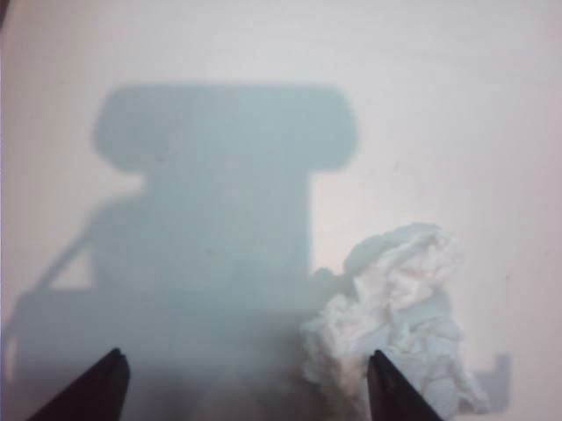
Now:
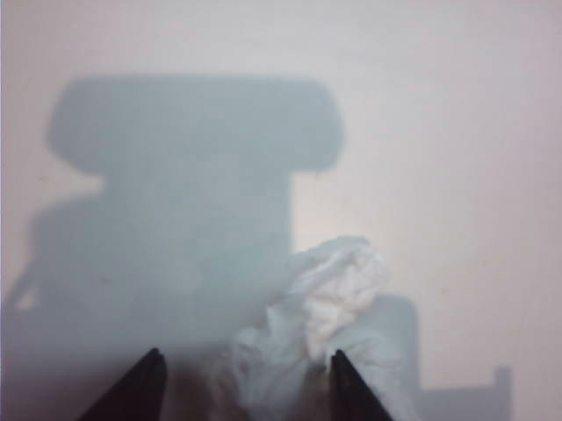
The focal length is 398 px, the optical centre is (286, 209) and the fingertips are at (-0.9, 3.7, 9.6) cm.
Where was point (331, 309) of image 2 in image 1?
[413, 282]
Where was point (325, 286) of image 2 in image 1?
[409, 261]
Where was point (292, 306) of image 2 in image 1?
[377, 278]
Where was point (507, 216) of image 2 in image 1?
out of view
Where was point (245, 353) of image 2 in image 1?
[339, 314]
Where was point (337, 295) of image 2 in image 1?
[420, 269]
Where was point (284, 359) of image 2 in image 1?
[368, 325]
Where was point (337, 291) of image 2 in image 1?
[420, 266]
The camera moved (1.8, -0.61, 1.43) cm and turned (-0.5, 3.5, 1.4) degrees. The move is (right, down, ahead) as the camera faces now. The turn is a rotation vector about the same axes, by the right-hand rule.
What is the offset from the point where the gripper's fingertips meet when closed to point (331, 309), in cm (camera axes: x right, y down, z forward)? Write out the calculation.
Same point in image 1: (413, 282)
Lens distortion: small
Corrected for the turn = (413, 282) rotated by (0.5, -3.5, -1.4) degrees = (388, 274)
Shift in x = 388 - 331 = 57 px
Pixels from centre = 388 - 286 = 102 px
Depth = (focal length * move right - pixels from centre * move ahead) / shift = (398 * 1.8 - 102 * 1.43) / 57 = (716.4 - 145.86) / 57 = 570.54 / 57 = 10.0 cm
Right of the camera = (x - centre x) * depth / focal length = (331 - 286) * 10.0 / 398 = 1.1 cm
Down from the camera = (y - centre y) * depth / focal length = (309 - 209) * 10.0 / 398 = 2.5 cm
Offset = (right, down, depth) - fingertips = (1.1, 2.5, 10.0) - (-0.9, 3.7, 9.6) = (2.0, -1.2, 0.4) cm
Would closing now pinch that exact spot? maybe
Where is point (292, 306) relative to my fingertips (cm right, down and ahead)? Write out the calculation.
Same point in image 1: (377, 278)
Lens distortion: small
Corrected for the turn = (377, 278) rotated by (0.5, -3.5, -1.4) degrees = (353, 272)
Shift in x = 353 - 292 = 61 px
Pixels from centre = 353 - 286 = 67 px
Depth = (focal length * move right - pixels from centre * move ahead) / shift = (398 * 1.8 - 67 * 1.43) / 61 = (716.4 - 95.81) / 61 = 620.59 / 61 = 10.2 cm
Right of the camera = (x - centre x) * depth / focal length = (292 - 286) * 10.2 / 398 = 0.2 cm
Down from the camera = (y - centre y) * depth / focal length = (306 - 209) * 10.2 / 398 = 2.5 cm
Offset = (right, down, depth) - fingertips = (0.2, 2.5, 10.2) - (-0.9, 3.7, 9.6) = (1.1, -1.2, 0.6) cm
Would closing now pinch that exact spot? maybe
